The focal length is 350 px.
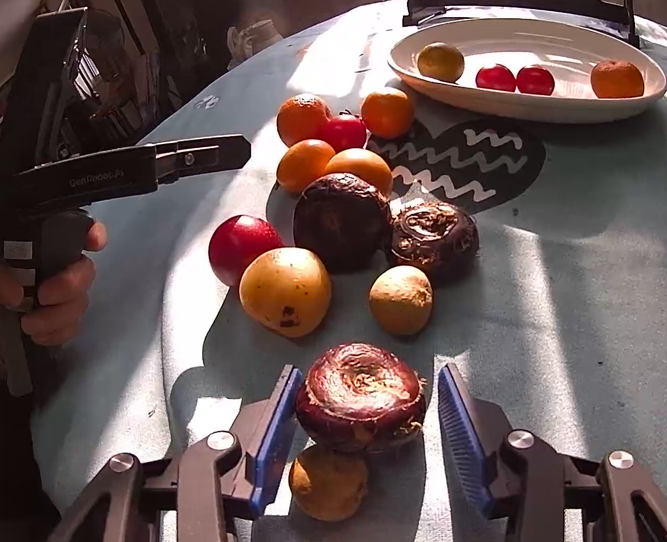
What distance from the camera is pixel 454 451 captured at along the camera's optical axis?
0.087 meters

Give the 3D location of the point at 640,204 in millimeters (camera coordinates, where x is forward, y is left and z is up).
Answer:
(134, -165, 39)

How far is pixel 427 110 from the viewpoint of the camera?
0.248 metres

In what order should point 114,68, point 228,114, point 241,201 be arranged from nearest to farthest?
point 241,201
point 228,114
point 114,68

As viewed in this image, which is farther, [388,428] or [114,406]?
[114,406]

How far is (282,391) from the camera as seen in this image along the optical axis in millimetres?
101

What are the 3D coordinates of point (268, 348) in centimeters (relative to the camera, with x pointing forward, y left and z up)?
(15.9, 3.0, -3.6)

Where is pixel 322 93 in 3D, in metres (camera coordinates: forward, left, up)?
(0.337, 0.015, 0.186)

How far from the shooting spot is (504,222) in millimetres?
163

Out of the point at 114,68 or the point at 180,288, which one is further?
the point at 114,68

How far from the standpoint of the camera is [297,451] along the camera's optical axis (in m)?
0.120

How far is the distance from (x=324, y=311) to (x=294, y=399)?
1.95 inches

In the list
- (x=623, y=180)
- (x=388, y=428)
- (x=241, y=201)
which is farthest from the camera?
(x=241, y=201)

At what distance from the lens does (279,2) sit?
3.972 feet

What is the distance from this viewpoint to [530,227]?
155 mm

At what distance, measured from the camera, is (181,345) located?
0.167 m

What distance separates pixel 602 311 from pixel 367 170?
0.132 m

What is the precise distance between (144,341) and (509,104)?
26.7 cm

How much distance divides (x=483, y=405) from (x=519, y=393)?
0.117 ft

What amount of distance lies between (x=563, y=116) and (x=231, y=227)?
0.680 ft

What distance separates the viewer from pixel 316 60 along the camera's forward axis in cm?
41.5

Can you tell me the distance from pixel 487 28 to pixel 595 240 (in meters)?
0.323
